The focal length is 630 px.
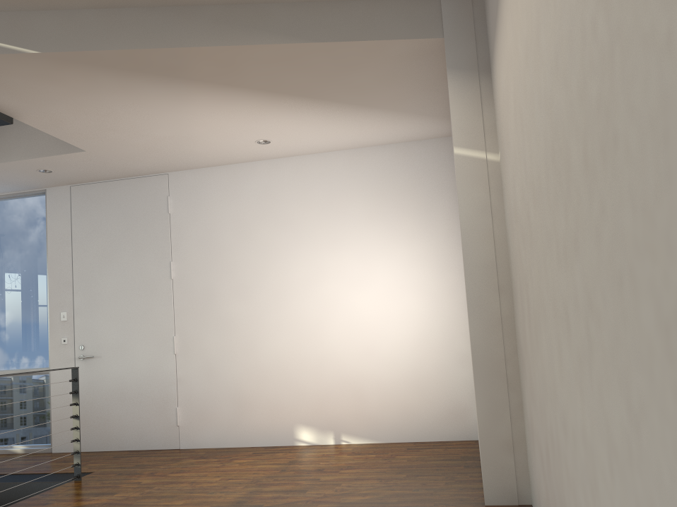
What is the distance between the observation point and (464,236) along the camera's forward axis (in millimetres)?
2936

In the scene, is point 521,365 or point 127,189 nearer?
point 521,365

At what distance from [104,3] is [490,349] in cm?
240

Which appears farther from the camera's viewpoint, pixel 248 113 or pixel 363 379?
pixel 363 379

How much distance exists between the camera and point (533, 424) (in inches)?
93.4

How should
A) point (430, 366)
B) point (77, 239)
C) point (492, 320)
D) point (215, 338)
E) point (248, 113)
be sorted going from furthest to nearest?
point (77, 239)
point (215, 338)
point (430, 366)
point (248, 113)
point (492, 320)

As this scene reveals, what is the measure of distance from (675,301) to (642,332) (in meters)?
0.14

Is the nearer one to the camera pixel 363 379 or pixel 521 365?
pixel 521 365

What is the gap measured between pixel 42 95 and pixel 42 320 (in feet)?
8.15

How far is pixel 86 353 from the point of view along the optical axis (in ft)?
16.6

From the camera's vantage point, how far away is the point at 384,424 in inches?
178

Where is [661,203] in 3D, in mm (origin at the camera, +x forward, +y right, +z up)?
(673, 344, 54)

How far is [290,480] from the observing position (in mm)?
3511

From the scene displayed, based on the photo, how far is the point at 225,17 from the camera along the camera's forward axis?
301 centimetres

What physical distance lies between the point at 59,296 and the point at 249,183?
73.5 inches

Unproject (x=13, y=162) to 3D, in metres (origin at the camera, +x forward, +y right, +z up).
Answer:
(4.53, -2.35, 0.66)

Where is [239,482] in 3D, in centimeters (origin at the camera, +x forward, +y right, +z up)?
(354, -57, -131)

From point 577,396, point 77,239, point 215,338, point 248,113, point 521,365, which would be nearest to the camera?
point 577,396

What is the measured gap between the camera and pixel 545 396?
188cm

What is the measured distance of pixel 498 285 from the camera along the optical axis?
2886 millimetres

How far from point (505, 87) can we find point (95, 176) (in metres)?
3.73

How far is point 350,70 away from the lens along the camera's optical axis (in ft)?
11.1

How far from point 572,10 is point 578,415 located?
2.62ft
